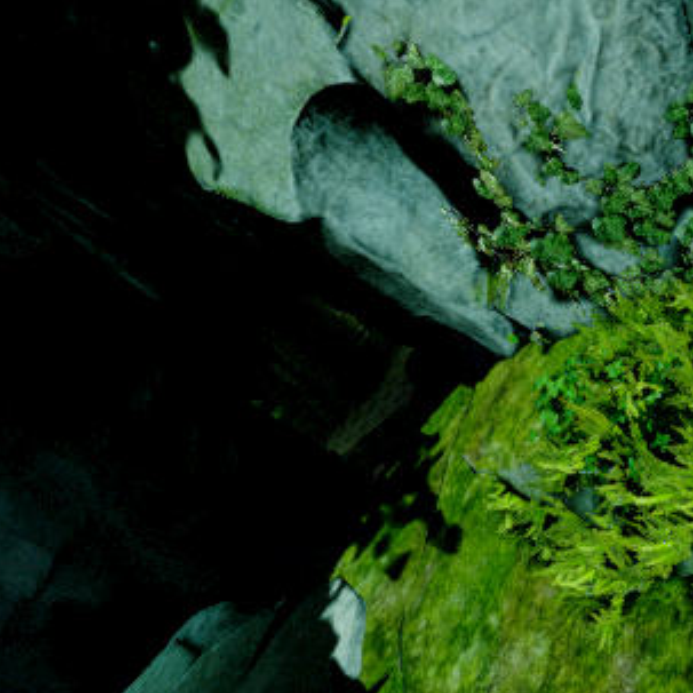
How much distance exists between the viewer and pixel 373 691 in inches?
249

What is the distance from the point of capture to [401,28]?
3.69m

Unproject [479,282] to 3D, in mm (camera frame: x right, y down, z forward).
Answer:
(1009, -487, 5309)

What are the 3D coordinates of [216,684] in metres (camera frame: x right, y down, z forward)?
(-1.58, 4.32, 10.14)

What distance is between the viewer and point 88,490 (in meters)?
21.8

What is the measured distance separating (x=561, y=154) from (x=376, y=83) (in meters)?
1.11

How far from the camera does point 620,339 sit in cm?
411

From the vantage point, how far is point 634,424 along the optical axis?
3614 millimetres

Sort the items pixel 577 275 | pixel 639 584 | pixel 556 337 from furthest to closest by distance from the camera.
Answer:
pixel 556 337 > pixel 577 275 > pixel 639 584

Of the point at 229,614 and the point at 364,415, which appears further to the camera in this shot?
the point at 364,415

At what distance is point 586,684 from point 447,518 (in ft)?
9.75

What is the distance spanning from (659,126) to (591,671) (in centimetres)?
287

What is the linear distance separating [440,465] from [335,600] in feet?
5.84

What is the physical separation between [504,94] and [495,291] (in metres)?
1.80

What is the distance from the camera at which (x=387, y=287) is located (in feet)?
19.1

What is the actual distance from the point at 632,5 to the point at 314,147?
229cm

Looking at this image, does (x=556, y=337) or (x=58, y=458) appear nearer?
(x=556, y=337)

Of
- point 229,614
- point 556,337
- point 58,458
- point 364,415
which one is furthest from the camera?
point 364,415

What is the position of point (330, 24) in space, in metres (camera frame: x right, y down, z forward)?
(-0.07, -1.88, 4.14)

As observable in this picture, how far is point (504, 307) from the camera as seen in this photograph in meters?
5.01

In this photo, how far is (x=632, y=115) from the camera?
3582 mm

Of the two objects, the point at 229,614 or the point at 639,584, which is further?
the point at 229,614

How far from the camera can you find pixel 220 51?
15.9ft
